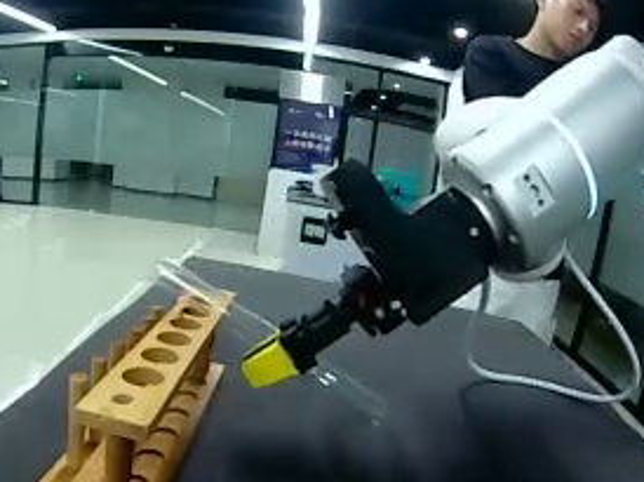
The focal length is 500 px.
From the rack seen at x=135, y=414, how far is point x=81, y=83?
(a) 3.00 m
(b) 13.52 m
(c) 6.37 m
c
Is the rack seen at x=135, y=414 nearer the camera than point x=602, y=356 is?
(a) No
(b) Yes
b
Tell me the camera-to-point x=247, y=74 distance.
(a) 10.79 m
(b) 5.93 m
b
